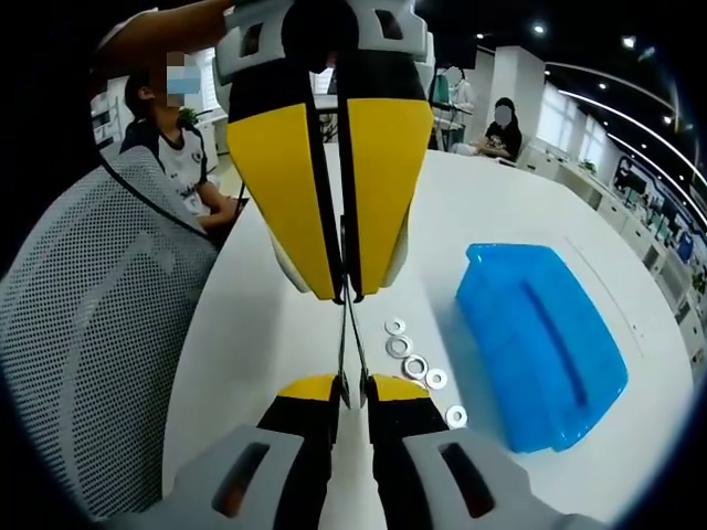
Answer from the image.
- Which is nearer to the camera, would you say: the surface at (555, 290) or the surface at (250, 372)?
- the surface at (250, 372)
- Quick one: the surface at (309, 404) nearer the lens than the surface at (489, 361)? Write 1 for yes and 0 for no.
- 1
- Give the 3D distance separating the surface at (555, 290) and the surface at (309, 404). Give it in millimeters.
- 242 mm
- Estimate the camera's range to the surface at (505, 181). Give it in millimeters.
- 497 mm
